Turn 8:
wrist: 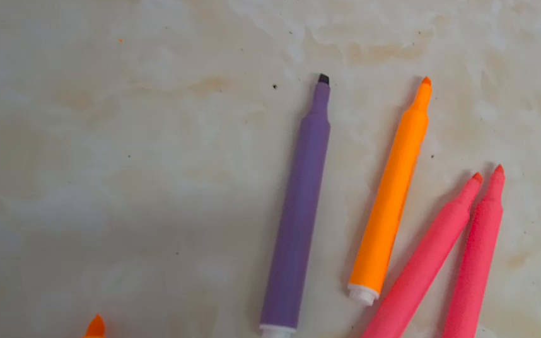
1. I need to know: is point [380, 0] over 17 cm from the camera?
Yep.
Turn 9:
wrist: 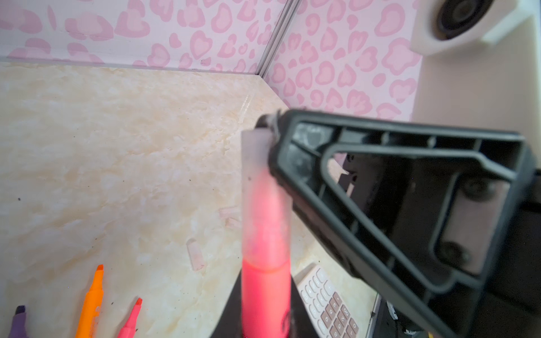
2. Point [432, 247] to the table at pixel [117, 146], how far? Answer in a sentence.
The actual distance between point [432, 247] and the table at pixel [117, 146] is close to 40.1 cm.
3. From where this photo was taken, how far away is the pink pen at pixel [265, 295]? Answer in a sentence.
Looking through the camera, the pink pen at pixel [265, 295] is about 5.6 cm away.
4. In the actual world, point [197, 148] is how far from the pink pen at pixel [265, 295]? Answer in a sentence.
distance from point [197, 148] to the pink pen at pixel [265, 295] is roughly 37.9 cm
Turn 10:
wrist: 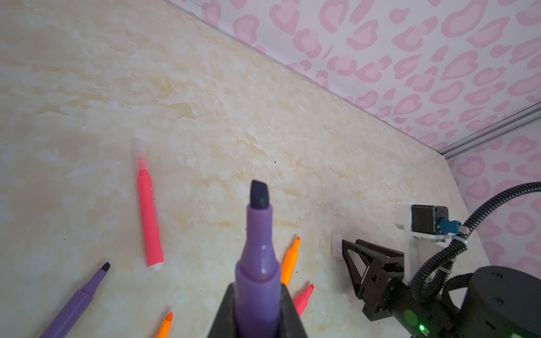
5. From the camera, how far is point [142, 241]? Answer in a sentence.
Seen from the camera, point [142, 241] lies at a depth of 22.6 cm.
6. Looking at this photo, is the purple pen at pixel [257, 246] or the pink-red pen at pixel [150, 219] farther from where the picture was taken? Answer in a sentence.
Checking the purple pen at pixel [257, 246] against the pink-red pen at pixel [150, 219], the farther from the camera turns out to be the pink-red pen.
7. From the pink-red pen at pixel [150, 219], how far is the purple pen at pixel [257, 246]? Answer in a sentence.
The purple pen at pixel [257, 246] lies at a distance from the pink-red pen at pixel [150, 219] of about 20.8 cm.
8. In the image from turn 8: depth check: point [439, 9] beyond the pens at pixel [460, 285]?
Yep.
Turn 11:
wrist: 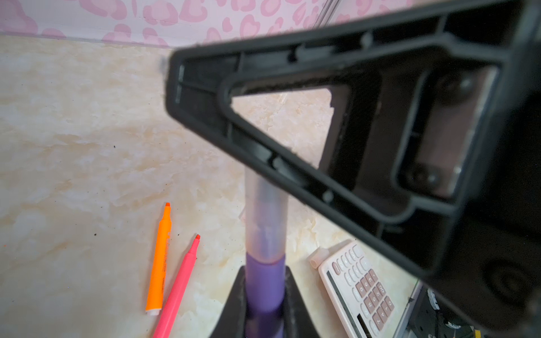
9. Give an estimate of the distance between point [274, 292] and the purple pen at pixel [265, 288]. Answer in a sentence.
As the crow flies, point [274, 292] to the purple pen at pixel [265, 288] is 0.4 cm.
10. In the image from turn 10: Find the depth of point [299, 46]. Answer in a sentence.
The camera depth at point [299, 46] is 51.7 cm.
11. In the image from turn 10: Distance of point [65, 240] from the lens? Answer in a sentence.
The distance between the lens and point [65, 240] is 19.3 cm.
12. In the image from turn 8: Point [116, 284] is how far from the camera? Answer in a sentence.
The range from the camera to point [116, 284] is 19.2 cm.
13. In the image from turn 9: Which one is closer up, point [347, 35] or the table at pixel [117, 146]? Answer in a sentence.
Looking at point [347, 35] and the table at pixel [117, 146], what sits nearer the lens is the table at pixel [117, 146].
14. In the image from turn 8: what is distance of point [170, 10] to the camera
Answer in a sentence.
The estimated depth of point [170, 10] from the camera is 23.5 cm.
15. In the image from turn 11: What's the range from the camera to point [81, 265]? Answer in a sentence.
The estimated depth of point [81, 265] from the camera is 20.7 cm.
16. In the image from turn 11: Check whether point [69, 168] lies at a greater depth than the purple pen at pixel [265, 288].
Yep.
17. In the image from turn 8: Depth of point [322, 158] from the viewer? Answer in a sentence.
As far as I can tell, point [322, 158] is 20.7 cm from the camera.
